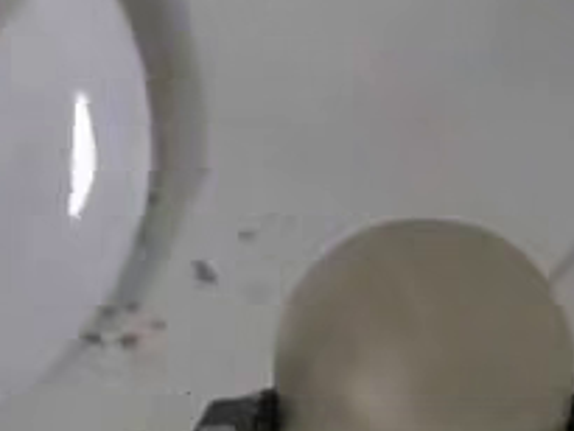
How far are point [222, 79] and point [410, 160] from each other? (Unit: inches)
4.6
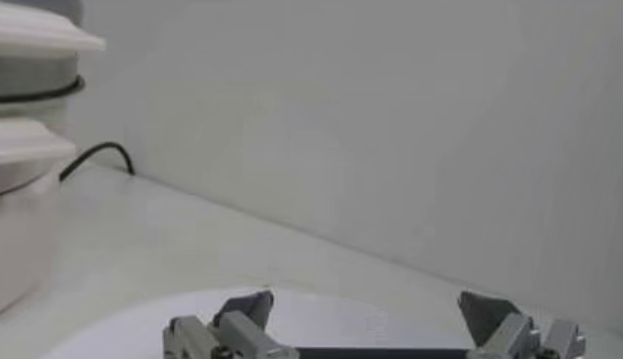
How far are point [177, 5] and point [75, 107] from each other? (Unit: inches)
7.9
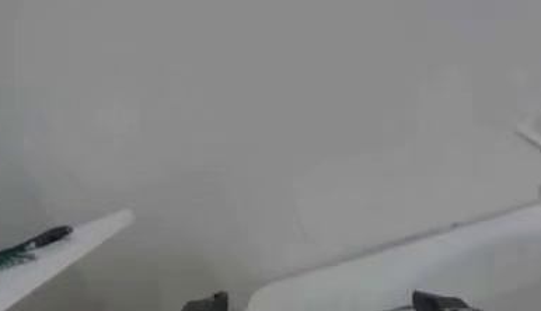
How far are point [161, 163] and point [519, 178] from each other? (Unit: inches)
22.1
